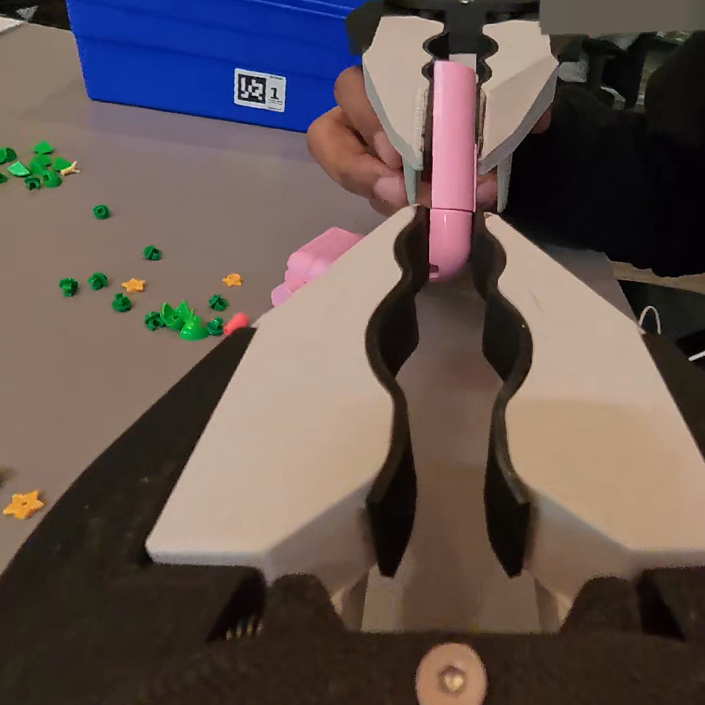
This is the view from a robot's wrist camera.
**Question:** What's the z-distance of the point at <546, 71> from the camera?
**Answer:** Approx. 177 mm

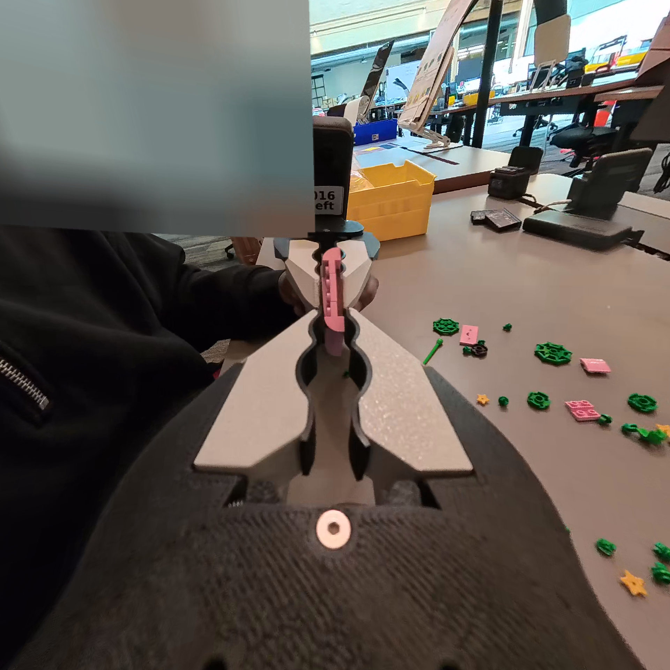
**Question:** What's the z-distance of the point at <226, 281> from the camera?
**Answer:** Approx. 369 mm

